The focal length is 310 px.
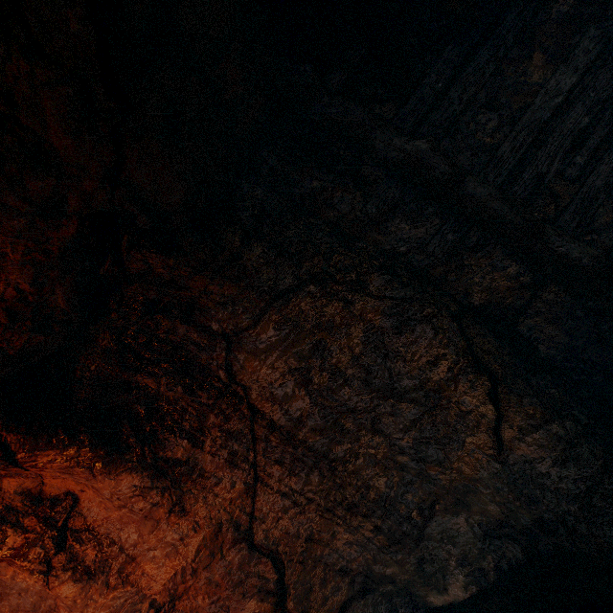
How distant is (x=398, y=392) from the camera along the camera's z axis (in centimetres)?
302

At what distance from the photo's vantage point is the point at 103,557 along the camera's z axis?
303 centimetres

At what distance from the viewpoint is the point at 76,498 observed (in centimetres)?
310

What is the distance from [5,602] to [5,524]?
4.22ft

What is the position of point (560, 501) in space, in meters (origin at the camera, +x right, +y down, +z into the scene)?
(2.03, 1.55, 2.44)

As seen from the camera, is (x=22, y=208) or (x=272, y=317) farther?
(x=272, y=317)

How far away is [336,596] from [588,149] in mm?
5134

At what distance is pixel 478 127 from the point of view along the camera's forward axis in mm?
3262

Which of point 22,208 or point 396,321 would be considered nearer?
point 22,208

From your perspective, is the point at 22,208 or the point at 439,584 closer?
the point at 22,208

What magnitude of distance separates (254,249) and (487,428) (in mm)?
2842

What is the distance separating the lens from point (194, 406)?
10.8 feet

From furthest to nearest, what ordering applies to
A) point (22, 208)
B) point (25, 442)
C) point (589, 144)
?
point (589, 144) → point (25, 442) → point (22, 208)

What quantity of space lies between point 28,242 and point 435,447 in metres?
3.68

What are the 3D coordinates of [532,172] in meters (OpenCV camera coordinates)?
(2.10, -1.24, 2.85)

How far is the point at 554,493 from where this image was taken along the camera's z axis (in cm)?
247

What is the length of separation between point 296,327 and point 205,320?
97cm

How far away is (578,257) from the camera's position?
2.40m

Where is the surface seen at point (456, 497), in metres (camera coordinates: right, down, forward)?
(1.45, 1.84, 2.96)

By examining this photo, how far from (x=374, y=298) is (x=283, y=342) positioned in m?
1.03

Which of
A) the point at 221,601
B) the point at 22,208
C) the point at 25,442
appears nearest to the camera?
the point at 22,208

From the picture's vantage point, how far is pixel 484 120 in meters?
3.27

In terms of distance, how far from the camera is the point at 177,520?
3.04m
